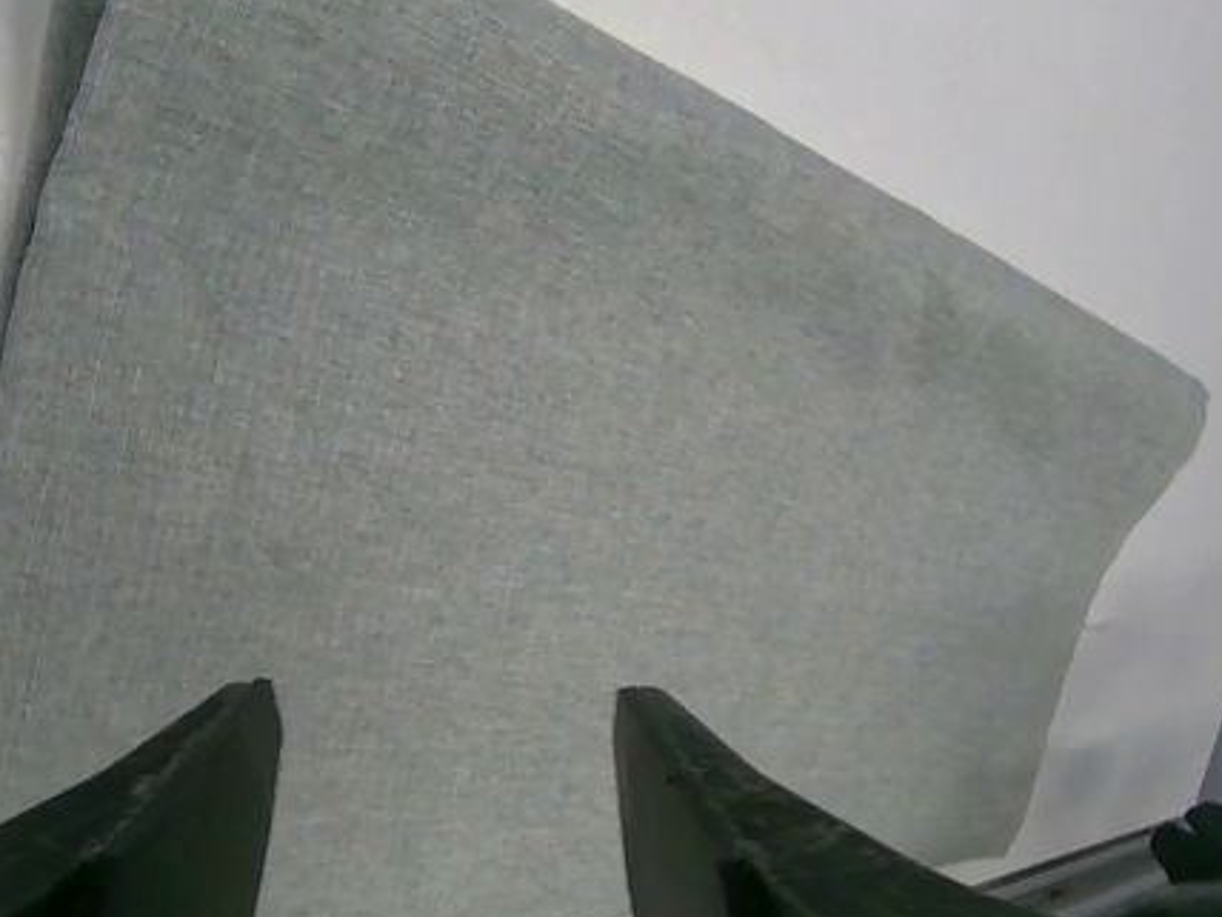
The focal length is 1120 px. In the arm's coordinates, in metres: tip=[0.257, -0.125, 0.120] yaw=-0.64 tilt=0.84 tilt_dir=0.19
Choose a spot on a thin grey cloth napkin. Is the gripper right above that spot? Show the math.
Thin grey cloth napkin: at (463, 381)
Spot straight below the gripper: (142, 531)
Gap right in the picture ~ 0.084 m
Gap up in the picture ~ 0.024 m
Picture right, in the arm's axes = (cos(yaw), sin(yaw)) = (cos(-0.64), sin(-0.64)) = (0.802, -0.597)
Picture up, in the arm's axes = (-sin(yaw), cos(yaw)) = (0.597, 0.802)
Move = gap right * picture right + gap up * picture up = 0.084 * (0.802, -0.597) + 0.024 * (0.597, 0.802) = (0.082, -0.031) m
Target = tip + move = (0.257, -0.125) + (0.082, -0.031) = (0.339, -0.156) m
Distance to move = sqrt(0.082**2 + (-0.031)**2) = 0.088 m
Lined up (within 0.02 m)? 0.088 >= 0.02, so no
